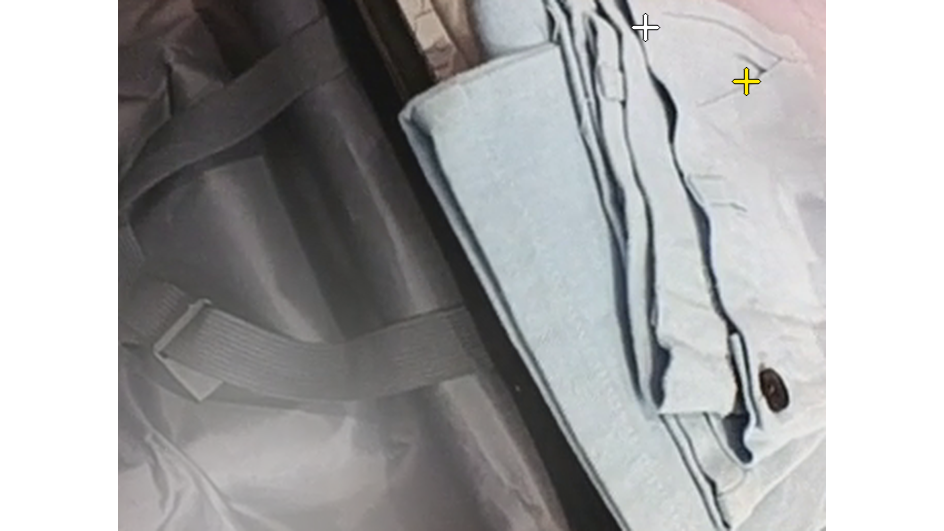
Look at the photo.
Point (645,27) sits 28.0 cm from the camera.
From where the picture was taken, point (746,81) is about 35.0 cm away.
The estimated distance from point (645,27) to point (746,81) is 10.2 cm.
